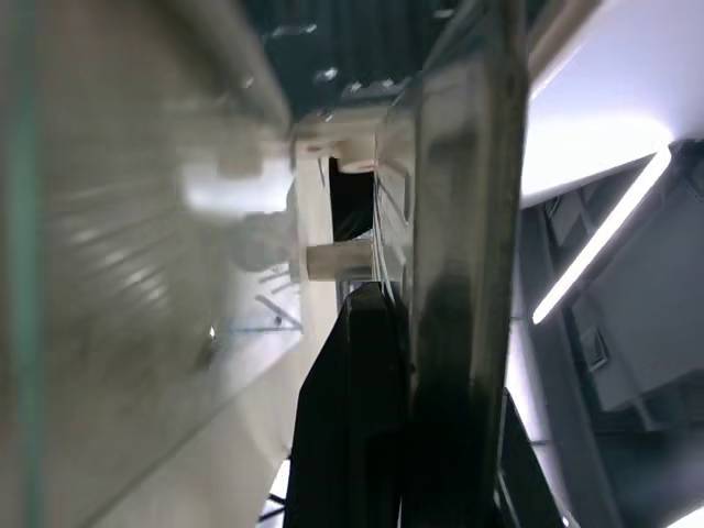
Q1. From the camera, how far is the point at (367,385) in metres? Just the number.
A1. 0.063

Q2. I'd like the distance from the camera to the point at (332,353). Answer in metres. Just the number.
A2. 0.071

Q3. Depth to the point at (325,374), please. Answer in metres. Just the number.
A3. 0.068

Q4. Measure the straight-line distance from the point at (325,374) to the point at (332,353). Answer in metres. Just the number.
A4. 0.004

